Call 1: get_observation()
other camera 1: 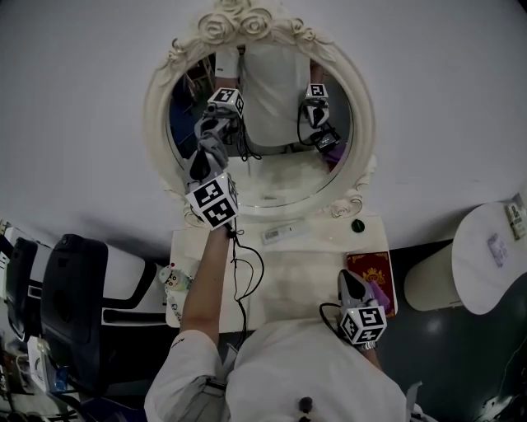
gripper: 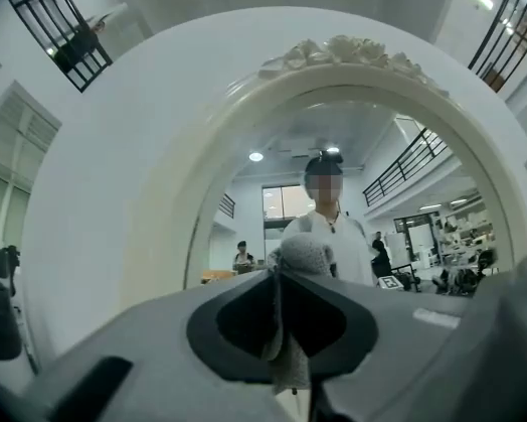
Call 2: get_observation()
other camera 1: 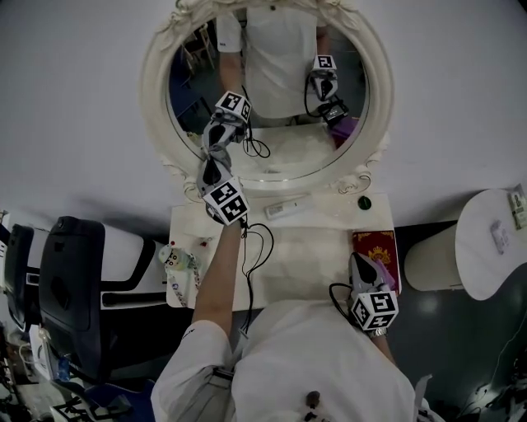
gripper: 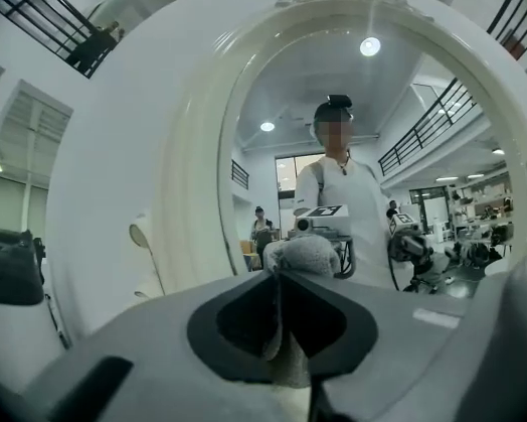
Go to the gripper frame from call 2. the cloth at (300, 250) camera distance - 0.113 m
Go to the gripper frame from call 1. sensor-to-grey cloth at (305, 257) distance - 0.114 m
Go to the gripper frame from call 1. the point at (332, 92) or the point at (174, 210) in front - The point at (174, 210)
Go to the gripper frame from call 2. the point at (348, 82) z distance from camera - 3.045 m
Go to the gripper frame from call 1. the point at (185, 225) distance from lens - 0.122 m
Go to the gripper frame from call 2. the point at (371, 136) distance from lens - 4.910 m
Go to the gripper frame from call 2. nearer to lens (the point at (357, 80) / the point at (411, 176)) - The point at (357, 80)
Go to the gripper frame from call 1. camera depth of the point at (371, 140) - 4.339 m
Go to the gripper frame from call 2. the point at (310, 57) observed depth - 2.512 m
